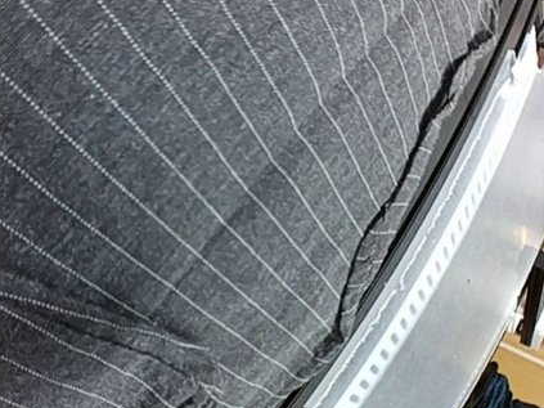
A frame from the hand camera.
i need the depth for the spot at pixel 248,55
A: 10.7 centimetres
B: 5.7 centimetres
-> A
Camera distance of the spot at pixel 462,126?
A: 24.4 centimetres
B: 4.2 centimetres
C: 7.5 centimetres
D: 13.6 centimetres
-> A
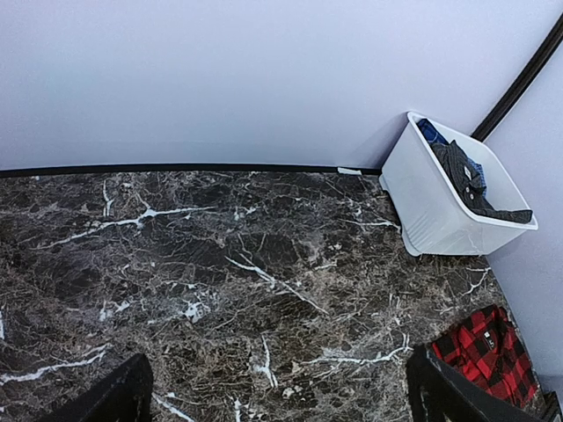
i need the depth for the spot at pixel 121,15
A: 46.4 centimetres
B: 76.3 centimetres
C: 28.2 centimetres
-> C
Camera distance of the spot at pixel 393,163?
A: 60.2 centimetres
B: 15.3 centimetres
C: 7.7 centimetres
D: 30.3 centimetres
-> A
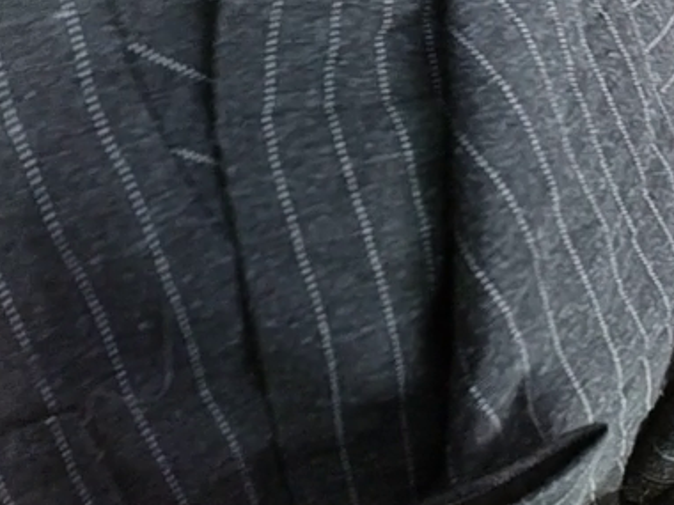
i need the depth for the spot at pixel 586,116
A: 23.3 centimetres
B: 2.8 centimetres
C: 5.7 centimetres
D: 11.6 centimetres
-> D
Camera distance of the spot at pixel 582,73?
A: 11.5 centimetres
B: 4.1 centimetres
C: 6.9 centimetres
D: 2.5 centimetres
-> A
